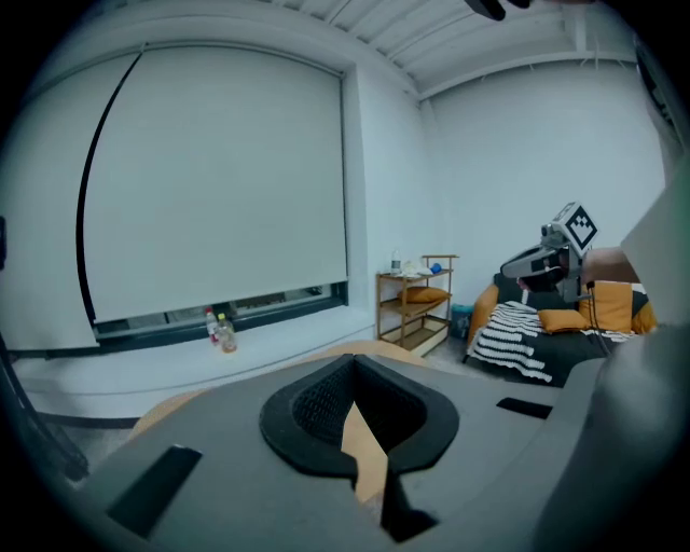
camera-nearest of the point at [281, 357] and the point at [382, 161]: point at [281, 357]
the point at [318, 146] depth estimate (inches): 38.5
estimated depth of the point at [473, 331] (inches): 34.8
